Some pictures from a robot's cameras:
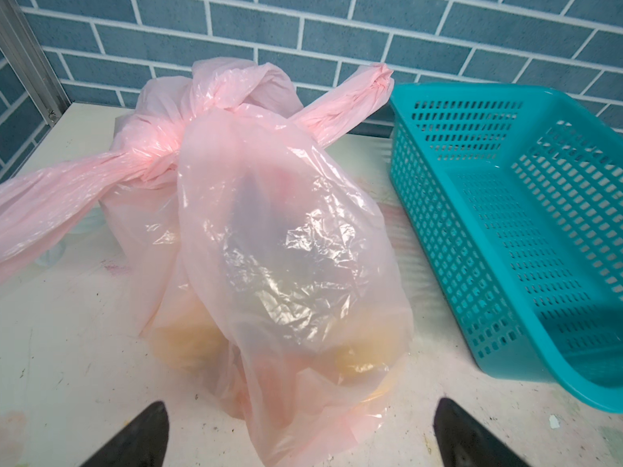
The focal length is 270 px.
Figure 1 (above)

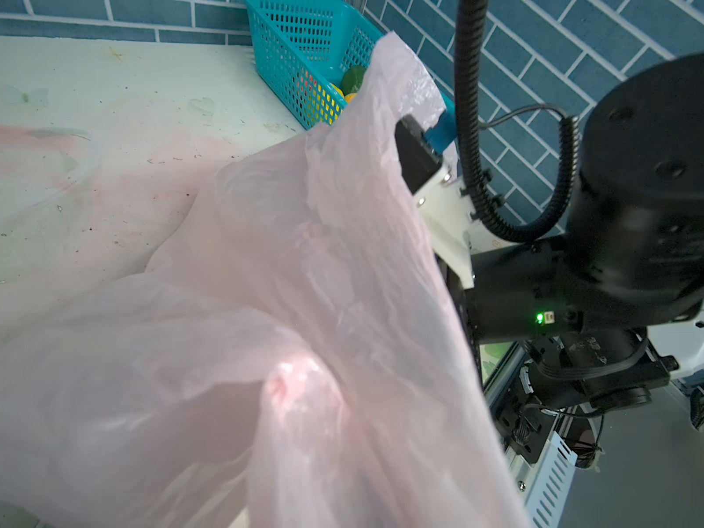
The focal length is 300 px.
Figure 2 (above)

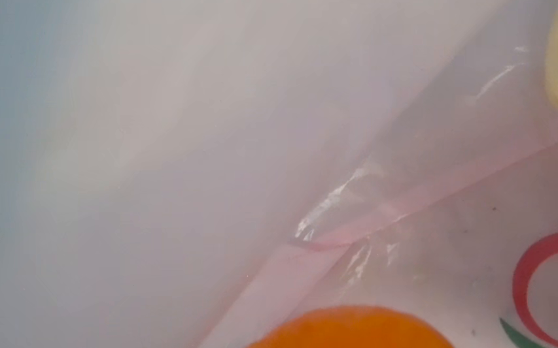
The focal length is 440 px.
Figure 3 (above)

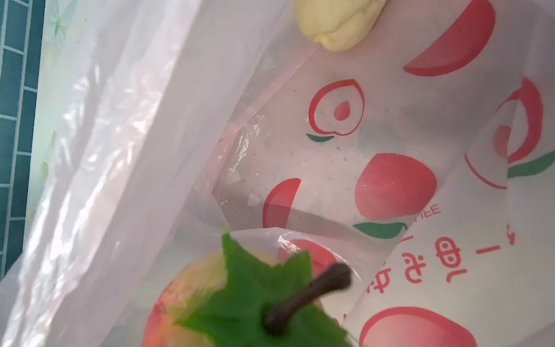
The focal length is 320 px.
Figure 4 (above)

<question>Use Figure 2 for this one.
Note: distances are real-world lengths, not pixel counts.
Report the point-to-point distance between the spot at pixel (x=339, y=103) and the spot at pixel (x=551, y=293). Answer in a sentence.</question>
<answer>A string stretched from the spot at pixel (x=339, y=103) to the spot at pixel (x=551, y=293) would measure 37.6 centimeters.</answer>
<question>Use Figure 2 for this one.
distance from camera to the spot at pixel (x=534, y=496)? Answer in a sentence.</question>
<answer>Measured from the camera, the spot at pixel (x=534, y=496) is 31.8 centimeters away.</answer>
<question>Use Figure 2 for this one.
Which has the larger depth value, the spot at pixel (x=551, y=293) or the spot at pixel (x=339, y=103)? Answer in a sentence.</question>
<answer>Of the spot at pixel (x=551, y=293) and the spot at pixel (x=339, y=103), the one with the larger depth is the spot at pixel (x=339, y=103).</answer>
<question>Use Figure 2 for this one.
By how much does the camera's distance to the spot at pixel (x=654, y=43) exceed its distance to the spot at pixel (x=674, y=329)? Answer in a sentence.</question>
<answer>Subtracting the depth of the spot at pixel (x=674, y=329) from that of the spot at pixel (x=654, y=43) gives 18.3 centimeters.</answer>
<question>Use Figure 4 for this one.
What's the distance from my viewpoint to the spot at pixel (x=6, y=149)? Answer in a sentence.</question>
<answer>Measured from the camera, the spot at pixel (x=6, y=149) is 57.4 centimeters away.</answer>
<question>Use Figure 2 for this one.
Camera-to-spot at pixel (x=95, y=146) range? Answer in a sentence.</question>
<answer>The camera sees the spot at pixel (x=95, y=146) at a depth of 36.3 centimeters.</answer>
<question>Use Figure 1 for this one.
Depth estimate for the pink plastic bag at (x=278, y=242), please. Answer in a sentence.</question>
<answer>The distance from the camera to the pink plastic bag at (x=278, y=242) comes out to 12.1 centimeters.</answer>
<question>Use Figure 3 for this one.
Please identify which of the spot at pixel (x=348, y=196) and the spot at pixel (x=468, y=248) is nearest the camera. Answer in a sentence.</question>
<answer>Looking at the spot at pixel (x=348, y=196) and the spot at pixel (x=468, y=248), the camera sits closer to the spot at pixel (x=468, y=248).</answer>
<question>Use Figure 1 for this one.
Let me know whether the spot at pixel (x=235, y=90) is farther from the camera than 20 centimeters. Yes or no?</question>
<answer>No</answer>
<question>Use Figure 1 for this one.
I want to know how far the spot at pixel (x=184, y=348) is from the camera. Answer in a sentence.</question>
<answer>Seen from the camera, the spot at pixel (x=184, y=348) lies at a depth of 16.8 centimeters.</answer>
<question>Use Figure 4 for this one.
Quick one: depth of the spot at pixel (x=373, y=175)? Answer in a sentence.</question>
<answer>The spot at pixel (x=373, y=175) is at a depth of 26.7 centimeters.</answer>
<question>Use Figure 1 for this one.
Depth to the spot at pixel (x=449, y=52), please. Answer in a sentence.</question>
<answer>The camera sees the spot at pixel (x=449, y=52) at a depth of 41.9 centimeters.</answer>
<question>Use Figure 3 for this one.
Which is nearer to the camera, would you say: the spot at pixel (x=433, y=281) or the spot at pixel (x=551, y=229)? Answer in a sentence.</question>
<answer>Comparing how far the spot at pixel (x=433, y=281) and the spot at pixel (x=551, y=229) are from the camera, the nearer is the spot at pixel (x=551, y=229).</answer>
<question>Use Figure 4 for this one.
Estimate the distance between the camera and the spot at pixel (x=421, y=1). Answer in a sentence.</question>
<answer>The distance between the lens and the spot at pixel (x=421, y=1) is 25.8 centimeters.</answer>
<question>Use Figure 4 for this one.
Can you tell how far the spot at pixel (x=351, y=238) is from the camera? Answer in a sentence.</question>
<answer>The spot at pixel (x=351, y=238) lies at roughly 27.1 centimeters from the camera.</answer>
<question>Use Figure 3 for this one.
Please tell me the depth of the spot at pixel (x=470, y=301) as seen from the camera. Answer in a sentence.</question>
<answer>From the lens, the spot at pixel (x=470, y=301) is about 18.0 centimeters away.</answer>
